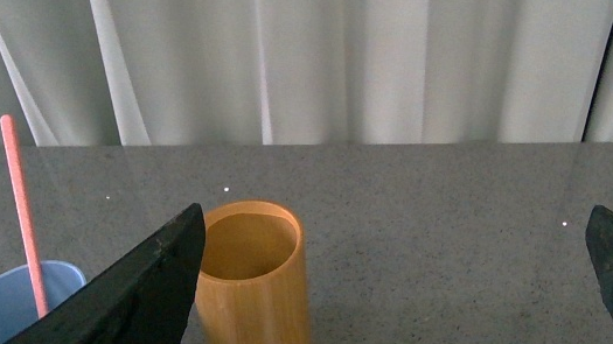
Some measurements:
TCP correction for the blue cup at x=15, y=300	243 mm left, 208 mm down
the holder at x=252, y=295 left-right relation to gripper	left
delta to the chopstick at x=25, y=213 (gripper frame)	234 mm left, 152 mm down, 166 mm forward
